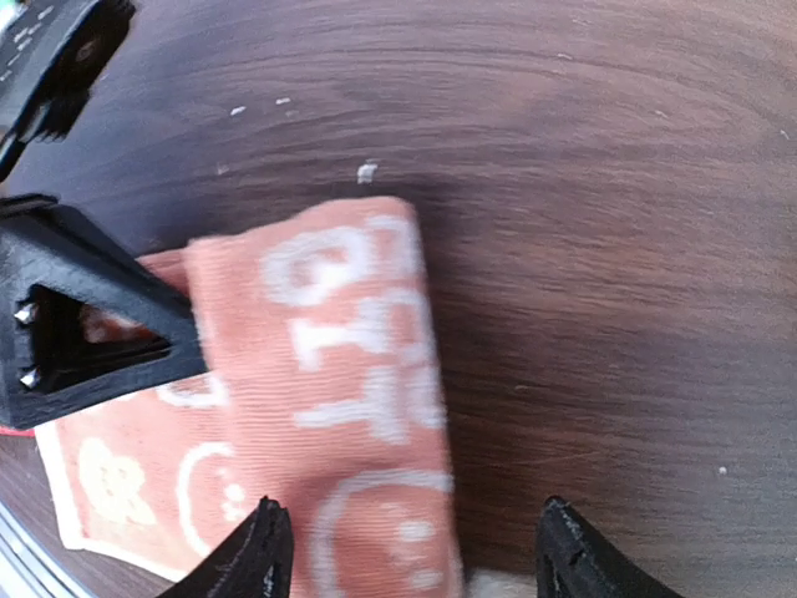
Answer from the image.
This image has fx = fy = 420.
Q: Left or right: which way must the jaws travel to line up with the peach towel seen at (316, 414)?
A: My answer: left.
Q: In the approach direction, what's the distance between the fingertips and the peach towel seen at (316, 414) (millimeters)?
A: Roughly 19 millimeters ahead of the tips.
